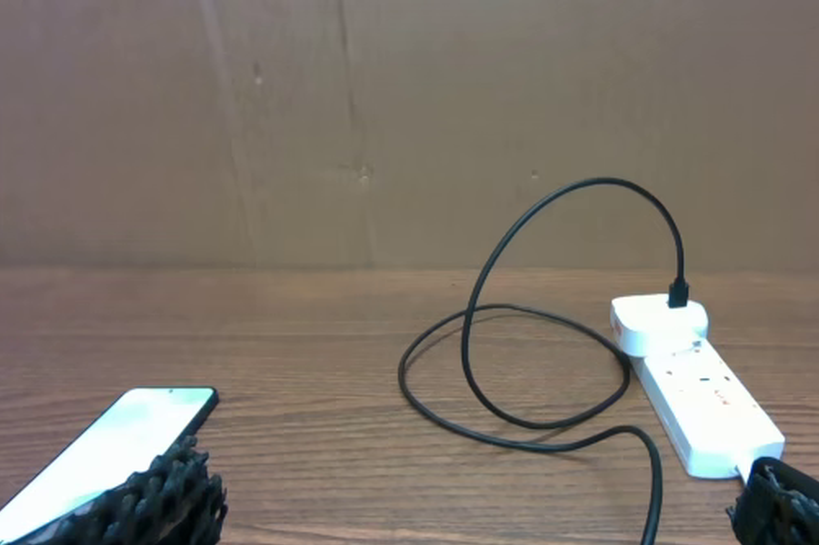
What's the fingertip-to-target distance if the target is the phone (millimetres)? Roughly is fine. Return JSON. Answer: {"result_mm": 383}
